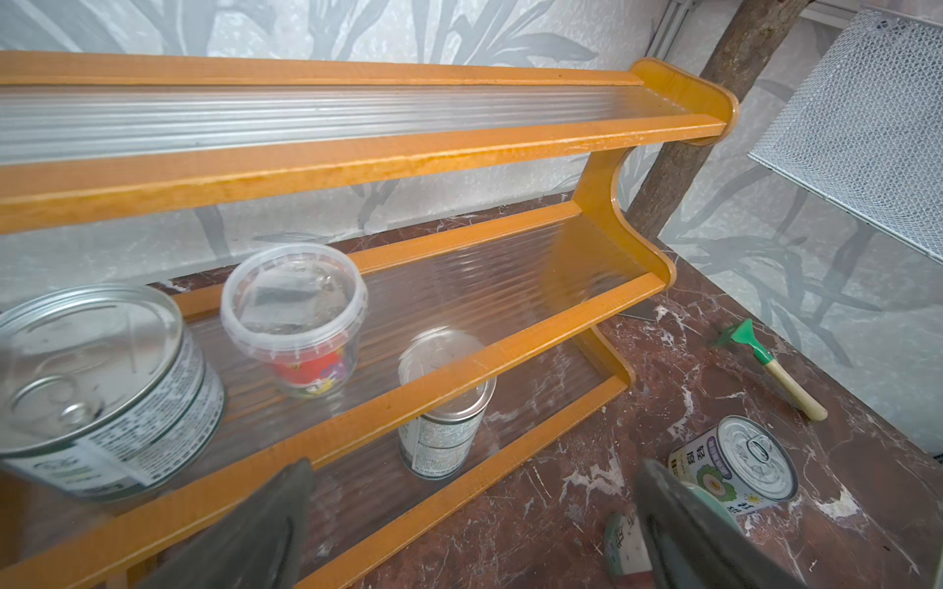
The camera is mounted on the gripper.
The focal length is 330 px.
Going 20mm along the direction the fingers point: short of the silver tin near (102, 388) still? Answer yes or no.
yes

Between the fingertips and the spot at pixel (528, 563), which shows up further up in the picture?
the fingertips

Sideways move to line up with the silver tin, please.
147mm to the left

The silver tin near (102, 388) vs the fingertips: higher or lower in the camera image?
higher

